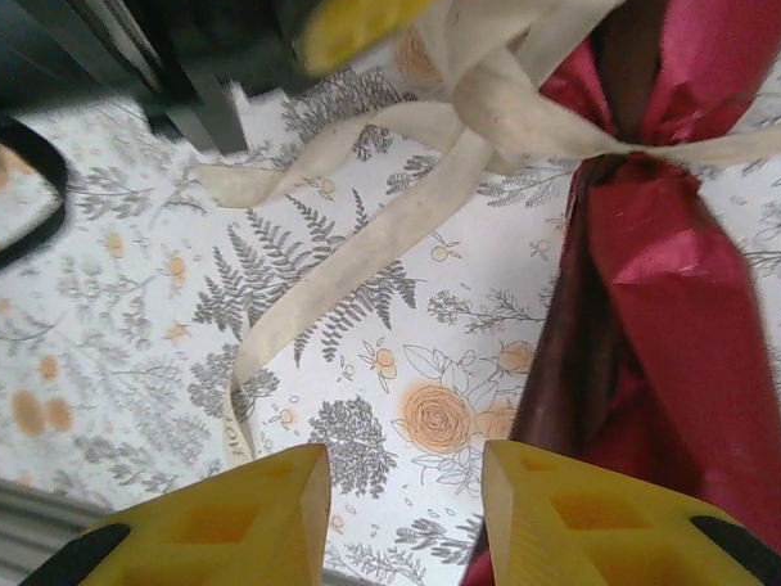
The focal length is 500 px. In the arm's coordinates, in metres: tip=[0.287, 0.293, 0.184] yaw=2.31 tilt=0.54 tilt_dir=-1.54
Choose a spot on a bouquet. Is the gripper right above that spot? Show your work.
Bouquet: pixel (667, 292)
Going straight down, the gripper lands at: (543, 317)
Gap right in the image ≈ 0.048 m
Gap up in the image ≈ 0.023 m
Image right, in the arm's axes = (cos(yaw), sin(yaw)) = (cos(2.31), sin(2.31)) = (-0.674, 0.739)
Image up, in the arm's axes = (-sin(yaw), cos(yaw)) = (-0.739, -0.674)
Move = gap right * image right + gap up * image up = 0.048 * (-0.674, 0.739) + 0.023 * (-0.739, -0.674) = (-0.049, 0.020) m
New position = tip + move = (0.287, 0.293) + (-0.049, 0.020) = (0.238, 0.313) m
Distance to move = sqrt((-0.049)^2 + 0.020^2) = 0.053 m
Lined up (within 0.02 m)? 0.053 >= 0.02, so no
